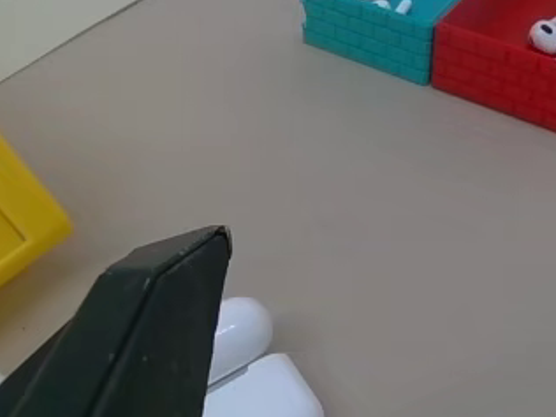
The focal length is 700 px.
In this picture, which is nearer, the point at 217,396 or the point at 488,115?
the point at 217,396

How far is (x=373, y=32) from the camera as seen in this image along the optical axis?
32.7cm

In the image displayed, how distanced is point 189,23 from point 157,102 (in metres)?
0.069

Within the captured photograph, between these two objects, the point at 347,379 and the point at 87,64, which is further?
the point at 87,64

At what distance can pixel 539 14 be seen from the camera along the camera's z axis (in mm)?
356

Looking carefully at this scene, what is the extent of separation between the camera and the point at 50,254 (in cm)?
27.3

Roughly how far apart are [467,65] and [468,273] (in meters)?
0.107

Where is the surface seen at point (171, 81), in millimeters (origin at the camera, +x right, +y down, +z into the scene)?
(-50, -61, 347)

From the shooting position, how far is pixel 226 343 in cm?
20.8

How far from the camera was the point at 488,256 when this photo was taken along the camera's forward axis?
0.251 metres

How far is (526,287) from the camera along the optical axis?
23.9 centimetres

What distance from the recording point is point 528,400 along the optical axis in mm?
209

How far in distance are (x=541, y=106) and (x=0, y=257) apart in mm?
218

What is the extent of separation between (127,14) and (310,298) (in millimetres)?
222

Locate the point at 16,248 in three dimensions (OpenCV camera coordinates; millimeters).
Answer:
(-85, 13, 243)

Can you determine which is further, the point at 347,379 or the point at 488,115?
the point at 488,115

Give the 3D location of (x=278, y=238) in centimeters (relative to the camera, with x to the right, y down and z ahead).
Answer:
(0.1, 1.1, 26.8)

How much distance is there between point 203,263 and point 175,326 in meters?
0.013

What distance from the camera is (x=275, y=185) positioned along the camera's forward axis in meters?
0.288

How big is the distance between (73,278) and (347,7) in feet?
0.566

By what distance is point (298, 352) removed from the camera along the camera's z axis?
23.2cm
